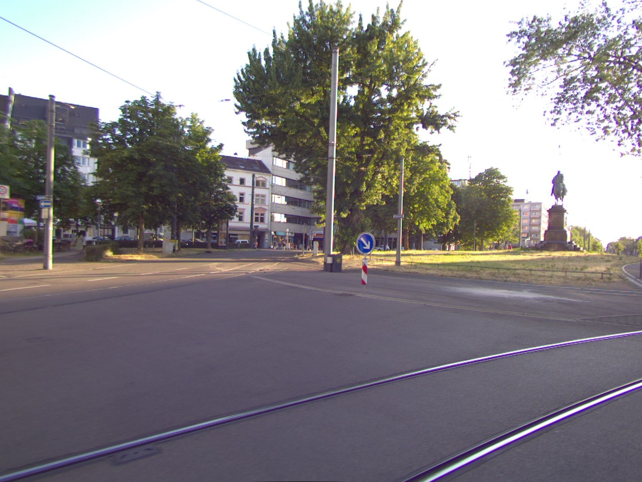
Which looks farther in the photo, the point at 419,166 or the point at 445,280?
the point at 419,166

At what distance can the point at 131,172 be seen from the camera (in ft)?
85.1

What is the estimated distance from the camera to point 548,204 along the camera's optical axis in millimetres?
54786

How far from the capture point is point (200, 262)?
2317cm

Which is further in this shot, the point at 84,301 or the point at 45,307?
the point at 84,301

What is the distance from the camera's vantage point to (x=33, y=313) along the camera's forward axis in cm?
703

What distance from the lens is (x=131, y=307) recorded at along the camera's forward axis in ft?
25.4

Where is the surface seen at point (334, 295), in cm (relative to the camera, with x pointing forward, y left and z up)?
(1067, -35, -141)

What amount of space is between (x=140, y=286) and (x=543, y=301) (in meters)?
11.5

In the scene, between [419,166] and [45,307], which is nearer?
[45,307]

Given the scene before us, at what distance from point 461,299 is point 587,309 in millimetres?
2978

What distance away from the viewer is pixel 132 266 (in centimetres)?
1937

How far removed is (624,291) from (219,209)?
39197mm

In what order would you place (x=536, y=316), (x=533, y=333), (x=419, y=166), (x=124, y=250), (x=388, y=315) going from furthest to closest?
(x=419, y=166), (x=124, y=250), (x=536, y=316), (x=388, y=315), (x=533, y=333)

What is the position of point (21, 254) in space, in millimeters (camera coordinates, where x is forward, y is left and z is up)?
(23757, 18708, -820)

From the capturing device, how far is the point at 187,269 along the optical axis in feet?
59.3

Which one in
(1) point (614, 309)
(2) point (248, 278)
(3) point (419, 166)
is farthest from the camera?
(3) point (419, 166)

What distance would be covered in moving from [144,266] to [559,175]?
54010 mm

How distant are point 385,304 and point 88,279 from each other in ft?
32.2

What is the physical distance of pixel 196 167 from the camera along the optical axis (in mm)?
37375

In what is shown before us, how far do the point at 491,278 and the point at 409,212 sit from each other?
3328 cm

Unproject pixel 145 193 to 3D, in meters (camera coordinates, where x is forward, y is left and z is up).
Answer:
(28.57, 12.96, 3.39)

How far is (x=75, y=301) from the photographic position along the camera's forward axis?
8.33 m
